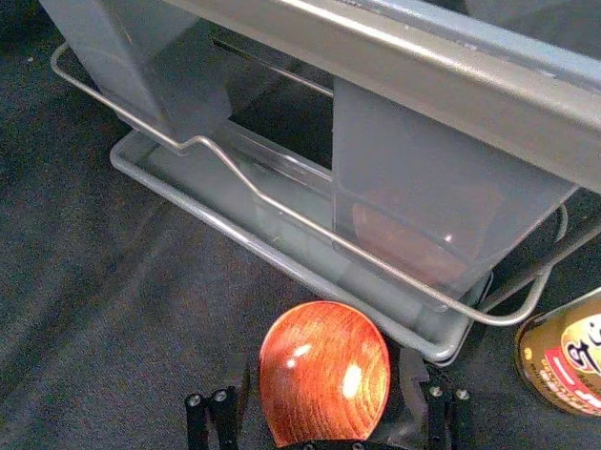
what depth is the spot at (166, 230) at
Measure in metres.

0.235 metres

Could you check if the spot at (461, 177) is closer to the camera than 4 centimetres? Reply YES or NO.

NO

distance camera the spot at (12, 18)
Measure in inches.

13.5 inches

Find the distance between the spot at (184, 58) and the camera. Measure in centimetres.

16.7 centimetres

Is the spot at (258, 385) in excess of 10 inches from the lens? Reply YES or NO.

NO

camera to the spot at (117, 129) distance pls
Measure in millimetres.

274 millimetres

